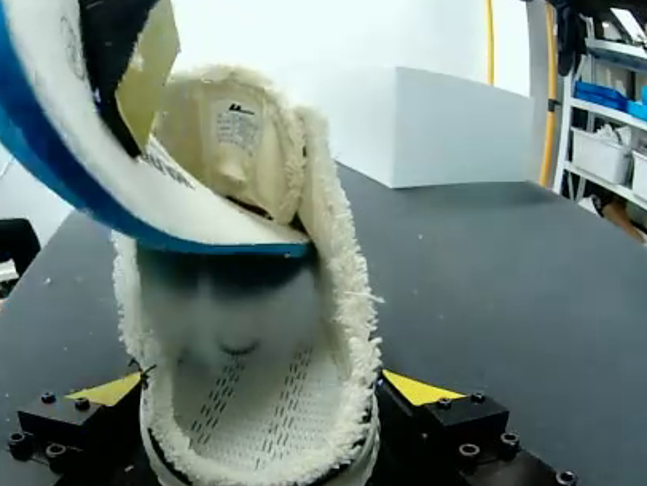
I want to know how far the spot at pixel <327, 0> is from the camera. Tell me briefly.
Relative to the camera, the spot at pixel <327, 0> sits at a depth of 52.2 inches.

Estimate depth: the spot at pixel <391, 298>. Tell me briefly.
From where the picture was taken, the spot at pixel <391, 298> is about 7.4 inches away.

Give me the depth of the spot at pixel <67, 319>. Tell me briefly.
From where the picture was taken, the spot at pixel <67, 319> is about 5.8 inches away.

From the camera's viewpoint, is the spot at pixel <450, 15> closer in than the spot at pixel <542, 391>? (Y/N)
N

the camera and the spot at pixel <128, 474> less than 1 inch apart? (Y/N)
N

